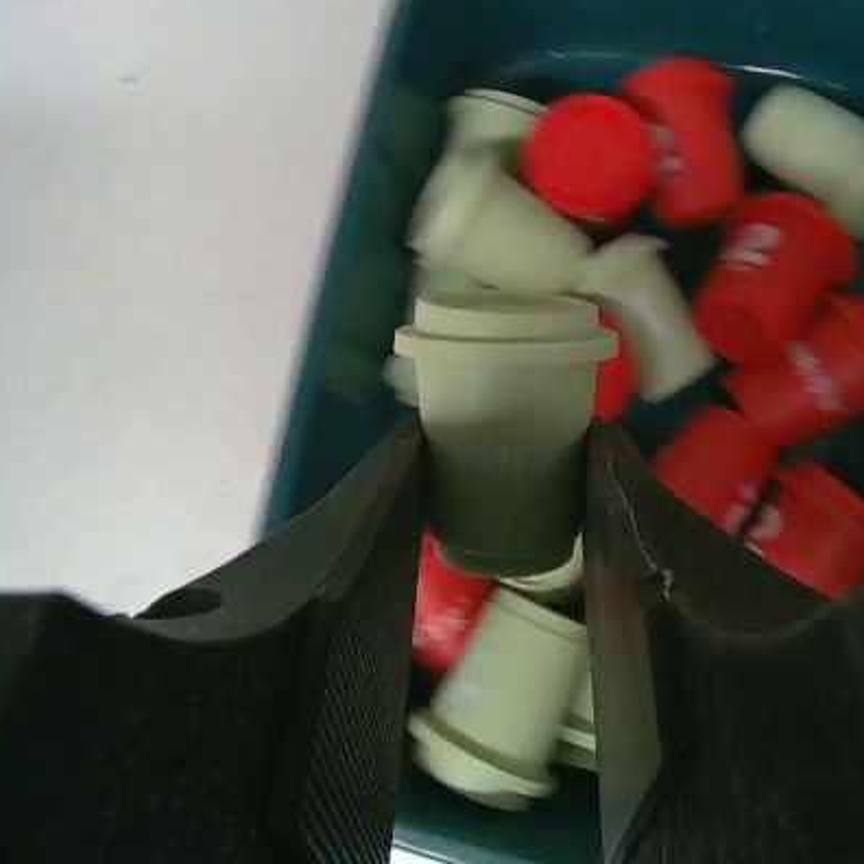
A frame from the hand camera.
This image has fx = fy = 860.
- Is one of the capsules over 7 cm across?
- no
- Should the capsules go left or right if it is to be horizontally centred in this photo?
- left
